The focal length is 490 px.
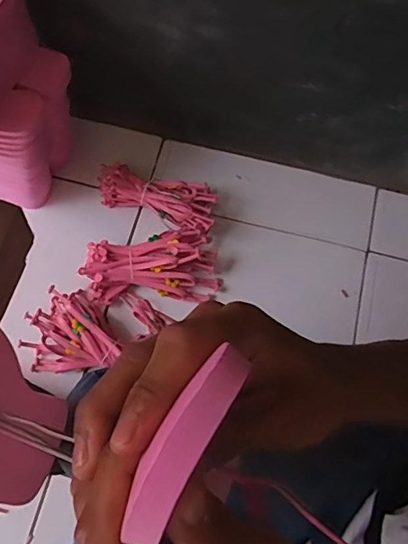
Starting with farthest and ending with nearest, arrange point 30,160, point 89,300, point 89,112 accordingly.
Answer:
point 89,112
point 89,300
point 30,160

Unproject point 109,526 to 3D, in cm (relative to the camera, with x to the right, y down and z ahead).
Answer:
(-3.1, 8.2, 16.0)

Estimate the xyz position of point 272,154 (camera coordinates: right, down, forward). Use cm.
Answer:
(12.0, -21.1, 88.0)

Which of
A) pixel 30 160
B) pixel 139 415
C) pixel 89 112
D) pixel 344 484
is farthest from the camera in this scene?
pixel 89 112

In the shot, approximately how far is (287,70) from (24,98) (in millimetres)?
382

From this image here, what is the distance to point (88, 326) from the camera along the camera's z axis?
0.736 metres

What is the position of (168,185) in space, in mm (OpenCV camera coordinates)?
(-63, -150, 832)

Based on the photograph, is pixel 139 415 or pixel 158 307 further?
pixel 158 307

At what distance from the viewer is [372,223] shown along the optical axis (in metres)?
0.887

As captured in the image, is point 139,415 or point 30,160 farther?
point 30,160

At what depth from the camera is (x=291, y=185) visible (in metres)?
0.891

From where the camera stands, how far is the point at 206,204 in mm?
820

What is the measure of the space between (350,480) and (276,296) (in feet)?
1.287

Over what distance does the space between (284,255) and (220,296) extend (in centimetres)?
13.4

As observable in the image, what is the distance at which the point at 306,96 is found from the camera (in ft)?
2.417

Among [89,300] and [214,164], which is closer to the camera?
[89,300]

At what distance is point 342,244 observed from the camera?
0.857 meters

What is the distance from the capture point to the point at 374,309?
0.841 meters

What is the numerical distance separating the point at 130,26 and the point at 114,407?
0.654m

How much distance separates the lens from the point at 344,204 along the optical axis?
2.912 feet

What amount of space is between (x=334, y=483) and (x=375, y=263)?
460mm

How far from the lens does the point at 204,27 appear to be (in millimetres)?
663

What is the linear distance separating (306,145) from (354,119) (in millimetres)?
95
